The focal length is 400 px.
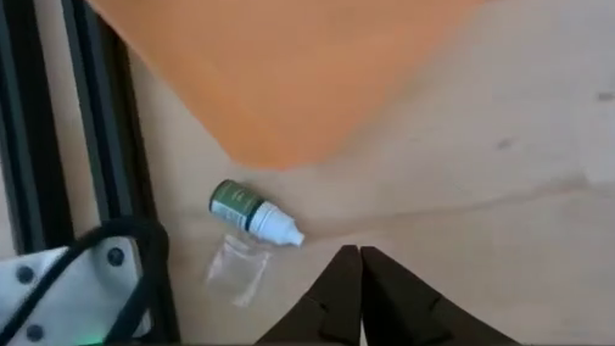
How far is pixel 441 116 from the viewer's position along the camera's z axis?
0.607 ft

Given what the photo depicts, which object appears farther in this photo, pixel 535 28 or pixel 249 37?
pixel 249 37

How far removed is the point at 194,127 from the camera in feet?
0.719

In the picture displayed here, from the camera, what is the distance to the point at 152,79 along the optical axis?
228 mm

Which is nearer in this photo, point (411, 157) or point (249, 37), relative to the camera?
point (411, 157)

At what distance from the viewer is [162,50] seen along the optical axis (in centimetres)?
22.4

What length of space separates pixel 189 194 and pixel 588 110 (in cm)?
19.9

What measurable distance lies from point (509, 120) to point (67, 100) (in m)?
0.247

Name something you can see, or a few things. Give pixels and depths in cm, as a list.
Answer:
- green dropper bottle [252,212]: 20.1 cm
- orange bin [291,51]: 20.4 cm

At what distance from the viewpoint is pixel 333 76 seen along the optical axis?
0.199 meters

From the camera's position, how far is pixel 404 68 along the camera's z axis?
0.622 feet

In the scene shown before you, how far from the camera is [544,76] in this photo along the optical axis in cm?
17.3

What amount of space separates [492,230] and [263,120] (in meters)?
0.125

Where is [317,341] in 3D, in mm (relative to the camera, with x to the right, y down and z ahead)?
(1, 25, 58)

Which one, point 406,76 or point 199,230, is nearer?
point 406,76

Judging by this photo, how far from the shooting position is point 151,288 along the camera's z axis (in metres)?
0.200

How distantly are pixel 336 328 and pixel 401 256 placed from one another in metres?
0.135

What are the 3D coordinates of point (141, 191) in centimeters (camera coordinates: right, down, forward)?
(-9.1, 1.1, 21.8)
